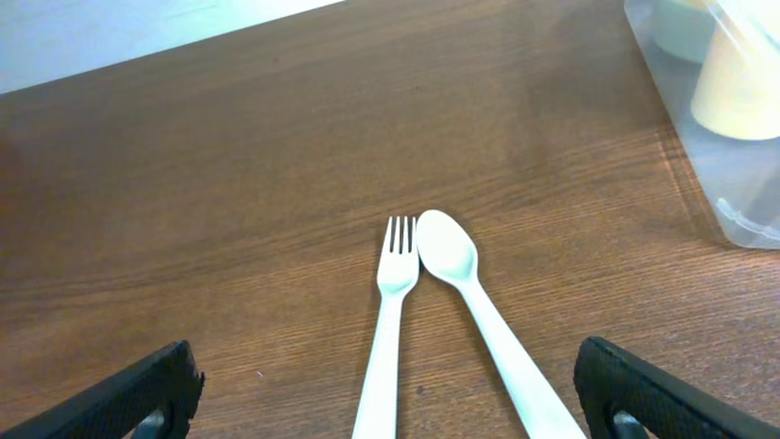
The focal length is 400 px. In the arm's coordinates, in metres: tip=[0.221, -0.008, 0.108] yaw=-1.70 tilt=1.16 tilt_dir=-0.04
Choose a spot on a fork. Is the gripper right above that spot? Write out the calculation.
Fork: pixel (399, 260)
Spot straight below the gripper: below the image
Gap right in the image ≈ -0.017 m
Gap up in the image ≈ 0.107 m
Image right, in the arm's axes = (cos(yaw), sin(yaw)) = (cos(-1.70), sin(-1.70)) = (-0.129, -0.992)
Image up, in the arm's axes = (-sin(yaw), cos(yaw)) = (0.992, -0.129)
Move = gap right * image right + gap up * image up = -0.017 * (-0.129, -0.992) + 0.107 * (0.992, -0.129) = (0.108, 0.003) m
Target = tip + move = (0.221, -0.008) + (0.108, 0.003) = (0.329, -0.005) m
Distance to move = sqrt(0.108^2 + 0.003^2) = 0.108 m
Lined up (within 0.02 m)? 0.108 >= 0.02, so no
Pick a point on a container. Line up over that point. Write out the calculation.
Container: pixel (702, 85)
Spot straight below the gripper: below the image
Gap right in the image ≈ 0.199 m
Gap up in the image ≈ 0.211 m
Image right, in the arm's axes = (cos(yaw), sin(yaw)) = (cos(-1.70), sin(-1.70)) = (-0.129, -0.992)
Image up, in the arm's axes = (-sin(yaw), cos(yaw)) = (0.992, -0.129)
Move = gap right * image right + gap up * image up = 0.199 * (-0.129, -0.992) + 0.211 * (0.992, -0.129) = (0.184, -0.225) m
Target = tip + move = (0.221, -0.008) + (0.184, -0.225) = (0.405, -0.233) m
Distance to move = sqrt(0.184^2 + (-0.225)^2) = 0.291 m
Already lined up (within 0.02 m)? 0.291 >= 0.02, so no
